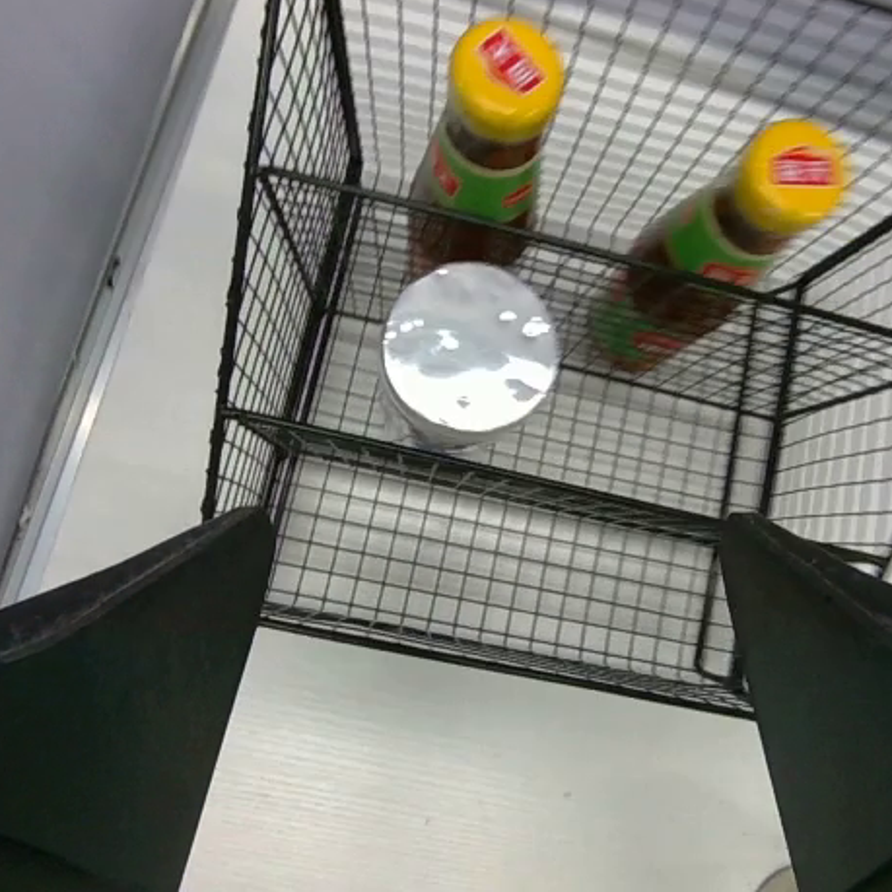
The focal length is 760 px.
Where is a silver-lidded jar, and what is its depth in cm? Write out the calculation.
Position in the image: (471, 348)
Edge pixels: (381, 355), (558, 355)
Apparent size = 558 − 381 = 177 px
Physical size ≈ 5.7 cm
Depth = focal length × physical size ÷ apparent size = 760 × 5.7 ÷ 177 = 24.5 cm
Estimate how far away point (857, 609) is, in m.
0.09
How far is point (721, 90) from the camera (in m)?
0.49
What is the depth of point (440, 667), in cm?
41.1
